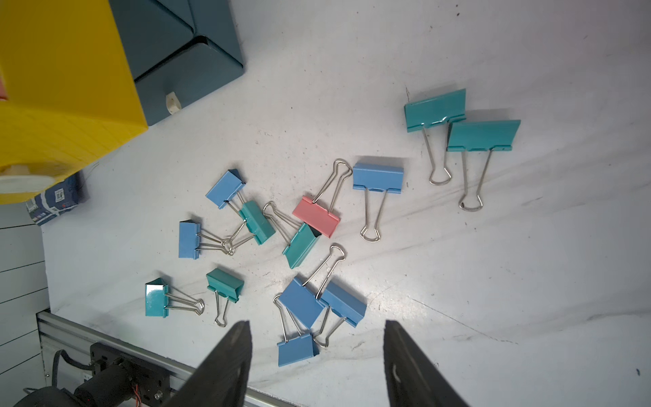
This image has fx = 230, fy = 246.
[request] Does the blue clip @ (229, 184) lie closer than 30 centimeters to the tips of the claw?
A. No
B. Yes
[reply] B. Yes
[request] How much do the fingers need to go left or right to get in line with the teal clip @ (473, 136)?
A. left by 14.1 centimeters
B. right by 14.1 centimeters
[reply] B. right by 14.1 centimeters
[request] Quick sanity check: is the pink binder clip @ (313, 214) closer than 8 centimeters to the end effector tips?
A. Yes
B. No
[reply] B. No
[request] Forward gap along the gripper's axis between gripper tips and the teal clip @ (473, 136)?
A. 25.3 centimeters
B. 5.2 centimeters
C. 14.9 centimeters
D. 8.8 centimeters
[reply] C. 14.9 centimeters
[request] Which vertical way does the arm shift, in its camera's picture, to aim straight at the teal clip @ (473, 136)?
A. up
B. down
[reply] A. up
